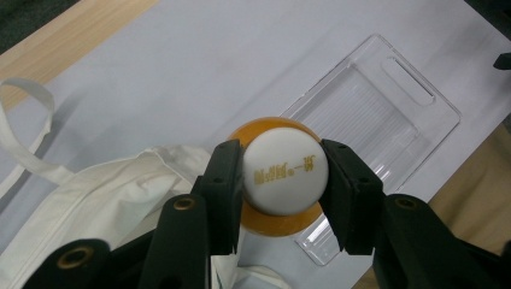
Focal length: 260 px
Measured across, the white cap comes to 1 inch.
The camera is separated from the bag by 11 inches.
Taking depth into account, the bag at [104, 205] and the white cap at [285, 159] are 10 inches apart.
